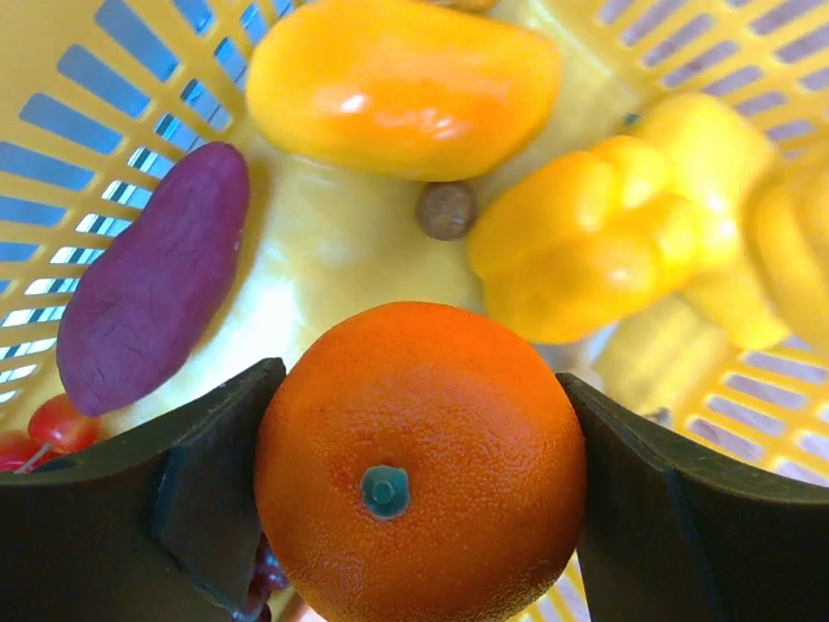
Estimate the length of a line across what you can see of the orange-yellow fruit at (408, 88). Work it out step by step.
Actual size ≈ 11.5 cm
Edges: (249, 64), (551, 111)
Size in pixels = sqrt((551 - 249)^2 + (111 - 64)^2) = 306 px
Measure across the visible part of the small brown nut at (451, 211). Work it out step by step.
Actual size ≈ 2.5 cm
Edges: (416, 211), (476, 211)
Size in pixels = 476 - 416 = 60 px
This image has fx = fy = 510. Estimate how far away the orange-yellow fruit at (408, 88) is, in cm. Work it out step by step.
Distance = focal length * actual size / size in pixels = 510 * 11.5 / 306 = 19.2 cm
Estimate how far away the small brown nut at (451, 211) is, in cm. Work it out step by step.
Distance = focal length * actual size / size in pixels = 510 * 2.5 / 60 = 21.2 cm
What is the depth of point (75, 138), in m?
0.143
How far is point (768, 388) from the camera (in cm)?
22.9
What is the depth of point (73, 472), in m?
0.068
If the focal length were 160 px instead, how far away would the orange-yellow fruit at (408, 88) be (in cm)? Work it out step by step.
Distance = focal length * actual size / size in pixels = 160 * 11.5 / 306 = 6.0 cm
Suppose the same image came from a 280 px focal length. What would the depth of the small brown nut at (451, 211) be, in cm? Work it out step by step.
Distance = focal length * actual size / size in pixels = 280 * 2.5 / 60 = 11.7 cm
